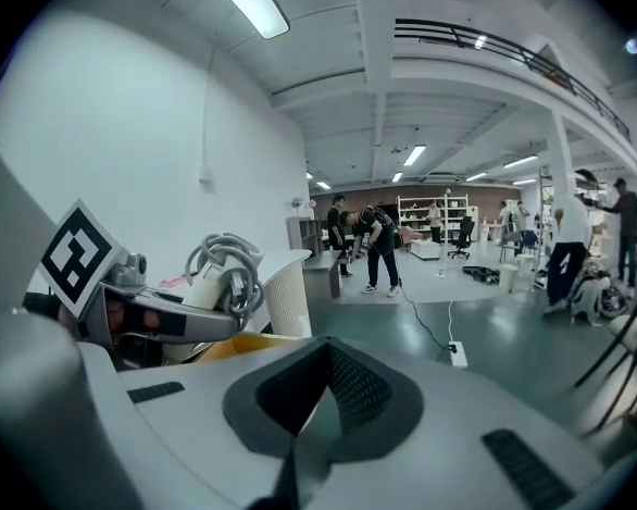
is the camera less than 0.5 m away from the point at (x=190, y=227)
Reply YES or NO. NO
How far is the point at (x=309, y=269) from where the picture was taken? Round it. 1.8 m
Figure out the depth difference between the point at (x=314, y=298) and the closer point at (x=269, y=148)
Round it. 0.4 m
